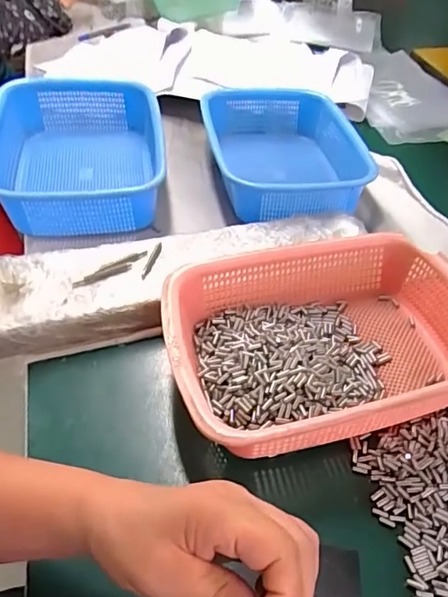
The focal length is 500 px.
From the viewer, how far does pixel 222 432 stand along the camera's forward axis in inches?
14.40

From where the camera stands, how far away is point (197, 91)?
0.923 metres

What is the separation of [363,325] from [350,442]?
154 mm

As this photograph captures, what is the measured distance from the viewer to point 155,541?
0.245m

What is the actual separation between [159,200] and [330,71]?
1.940 feet

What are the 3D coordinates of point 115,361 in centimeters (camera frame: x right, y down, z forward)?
(-10.4, 6.4, 50.8)

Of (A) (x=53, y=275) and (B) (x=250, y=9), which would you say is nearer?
(A) (x=53, y=275)

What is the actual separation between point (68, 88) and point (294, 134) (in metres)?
0.341

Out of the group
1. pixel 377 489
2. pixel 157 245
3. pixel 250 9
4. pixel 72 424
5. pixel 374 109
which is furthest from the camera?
pixel 250 9

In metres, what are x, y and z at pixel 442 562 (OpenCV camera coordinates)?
(0.168, 0.203, 0.349)

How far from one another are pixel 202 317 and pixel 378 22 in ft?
3.505

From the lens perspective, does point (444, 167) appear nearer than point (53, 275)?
No

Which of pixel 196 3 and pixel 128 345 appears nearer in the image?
pixel 128 345

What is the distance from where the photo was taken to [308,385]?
445 millimetres

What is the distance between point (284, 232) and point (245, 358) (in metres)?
0.199

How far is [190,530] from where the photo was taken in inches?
9.50

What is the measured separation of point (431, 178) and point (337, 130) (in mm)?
181

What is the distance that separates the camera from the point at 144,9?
1.219m

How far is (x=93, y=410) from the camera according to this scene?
1.513 ft

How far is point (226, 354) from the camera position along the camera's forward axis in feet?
1.581

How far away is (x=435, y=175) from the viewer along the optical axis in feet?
2.779

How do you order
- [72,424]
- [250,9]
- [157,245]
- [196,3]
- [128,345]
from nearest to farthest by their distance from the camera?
[72,424] → [128,345] → [157,245] → [196,3] → [250,9]

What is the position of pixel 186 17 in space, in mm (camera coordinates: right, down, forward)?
(-70, -587, 1163)
